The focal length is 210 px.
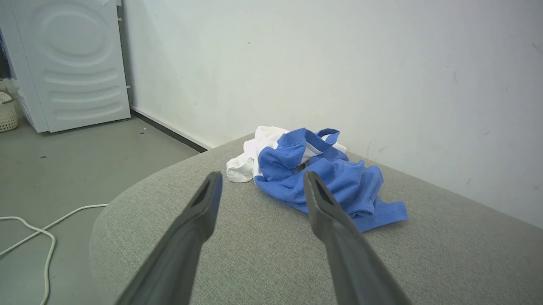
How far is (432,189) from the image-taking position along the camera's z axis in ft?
1.305

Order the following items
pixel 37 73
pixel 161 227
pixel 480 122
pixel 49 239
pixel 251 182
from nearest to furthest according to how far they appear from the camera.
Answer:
1. pixel 161 227
2. pixel 251 182
3. pixel 480 122
4. pixel 49 239
5. pixel 37 73

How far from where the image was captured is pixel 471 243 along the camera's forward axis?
0.890ft

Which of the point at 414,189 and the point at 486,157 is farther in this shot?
the point at 486,157

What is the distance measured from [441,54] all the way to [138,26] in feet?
4.677

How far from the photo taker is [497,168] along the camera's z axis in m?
0.484

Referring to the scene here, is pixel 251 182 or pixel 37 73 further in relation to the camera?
pixel 37 73

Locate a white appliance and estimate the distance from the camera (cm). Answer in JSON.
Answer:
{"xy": [72, 63], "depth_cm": 114.1}

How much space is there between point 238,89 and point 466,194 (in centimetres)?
83.8

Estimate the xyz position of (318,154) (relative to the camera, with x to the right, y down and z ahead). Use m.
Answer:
(0.090, 0.012, 0.374)

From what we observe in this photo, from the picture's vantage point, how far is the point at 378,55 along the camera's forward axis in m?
0.560

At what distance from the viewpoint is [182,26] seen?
37.83 inches

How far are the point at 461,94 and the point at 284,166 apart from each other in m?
0.497

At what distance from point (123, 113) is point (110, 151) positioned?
47.4 centimetres

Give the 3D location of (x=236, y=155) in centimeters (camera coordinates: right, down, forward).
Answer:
(-6.5, 1.6, 43.0)

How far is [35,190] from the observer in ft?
2.574

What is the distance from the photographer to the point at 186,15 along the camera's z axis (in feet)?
3.038

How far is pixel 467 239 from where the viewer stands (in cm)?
27.9
